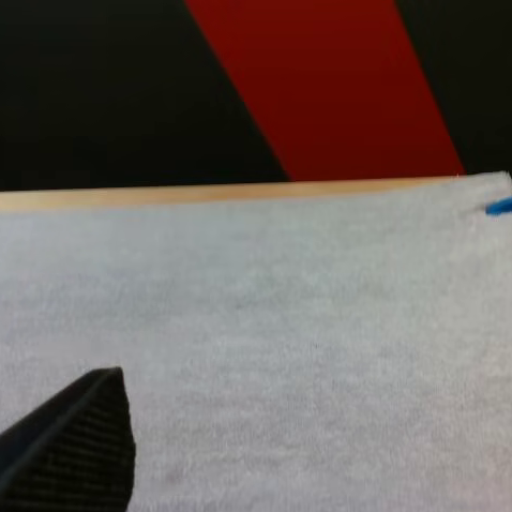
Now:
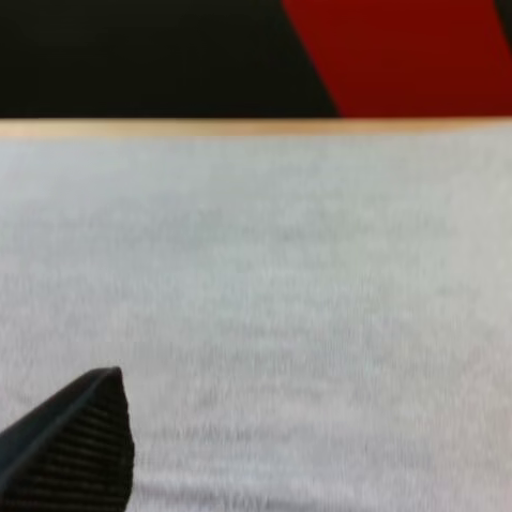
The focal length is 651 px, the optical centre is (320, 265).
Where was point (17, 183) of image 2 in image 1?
out of view
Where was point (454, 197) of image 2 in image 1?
[390, 258]
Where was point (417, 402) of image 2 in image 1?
[365, 463]
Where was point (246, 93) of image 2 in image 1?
[190, 146]
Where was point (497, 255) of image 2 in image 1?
[430, 315]
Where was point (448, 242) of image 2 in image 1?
[386, 304]
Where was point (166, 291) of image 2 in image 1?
[128, 367]
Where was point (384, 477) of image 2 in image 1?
out of view
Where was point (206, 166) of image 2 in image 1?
[157, 235]
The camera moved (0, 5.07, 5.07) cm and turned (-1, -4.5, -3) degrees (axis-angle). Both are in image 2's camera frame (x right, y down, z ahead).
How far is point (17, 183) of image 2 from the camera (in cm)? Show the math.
In image 1: out of view, so can't triangulate
Depth ≈ 70.9 cm
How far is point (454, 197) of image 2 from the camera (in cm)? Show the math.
In image 1: (390, 258)
Lens distortion: small
Without the rotation = (390, 258) rotated by (1, 4.5, 3) degrees = (443, 252)
Disparity in y = 252 - 197 = 55 px
Pixels from centre = 252 - 265 = -13 px
Depth = (focal length * move down - pixels from centre * move ahead) / disparity = (651 * 5.07 - (-13) * 5.07) / 55 = (3300.57 - (-65.91)) / 55 = 3366.48 / 55 = 61.2 cm
